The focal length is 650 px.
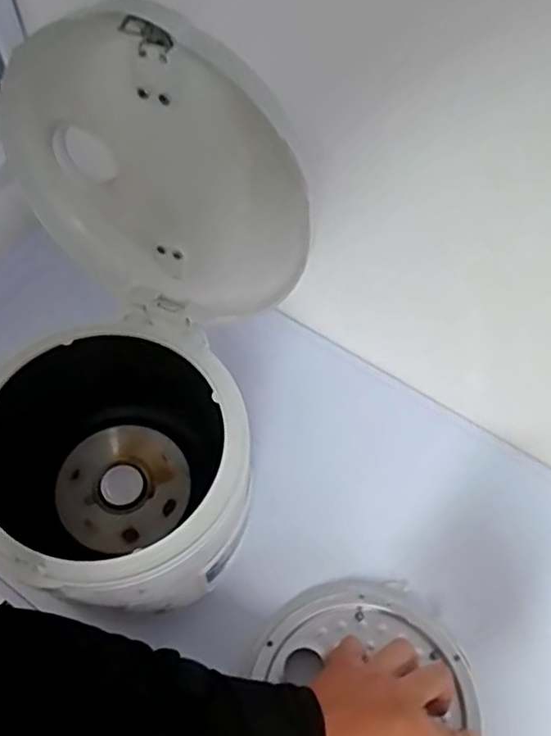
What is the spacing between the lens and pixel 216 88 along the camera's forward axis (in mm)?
344

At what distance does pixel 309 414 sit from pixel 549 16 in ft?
1.25

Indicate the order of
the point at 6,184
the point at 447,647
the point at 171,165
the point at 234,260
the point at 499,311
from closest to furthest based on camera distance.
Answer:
the point at 171,165, the point at 234,260, the point at 447,647, the point at 499,311, the point at 6,184

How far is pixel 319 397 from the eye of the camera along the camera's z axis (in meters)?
0.66

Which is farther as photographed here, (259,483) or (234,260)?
(259,483)

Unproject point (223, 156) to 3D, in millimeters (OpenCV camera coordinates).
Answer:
(-30, -118, 374)

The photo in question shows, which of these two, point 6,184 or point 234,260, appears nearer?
point 234,260

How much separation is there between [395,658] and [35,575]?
0.925 feet

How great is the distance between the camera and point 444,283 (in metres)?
0.63

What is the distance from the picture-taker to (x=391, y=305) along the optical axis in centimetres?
63.5

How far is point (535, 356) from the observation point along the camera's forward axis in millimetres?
652

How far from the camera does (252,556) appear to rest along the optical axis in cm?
68.7

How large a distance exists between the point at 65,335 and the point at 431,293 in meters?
0.34

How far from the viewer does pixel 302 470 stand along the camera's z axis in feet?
2.23

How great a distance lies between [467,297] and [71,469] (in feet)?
1.31

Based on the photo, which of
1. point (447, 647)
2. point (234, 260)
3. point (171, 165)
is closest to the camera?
point (171, 165)

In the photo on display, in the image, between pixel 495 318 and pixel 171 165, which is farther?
pixel 495 318

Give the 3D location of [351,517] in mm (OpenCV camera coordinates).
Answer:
(81, 161, 690)

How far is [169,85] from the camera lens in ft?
1.17

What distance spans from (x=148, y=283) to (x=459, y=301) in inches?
12.12

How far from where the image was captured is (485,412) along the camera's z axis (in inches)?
26.37

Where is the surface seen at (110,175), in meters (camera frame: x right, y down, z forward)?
(-0.110, -0.127, 0.436)

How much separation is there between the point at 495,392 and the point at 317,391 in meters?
0.18
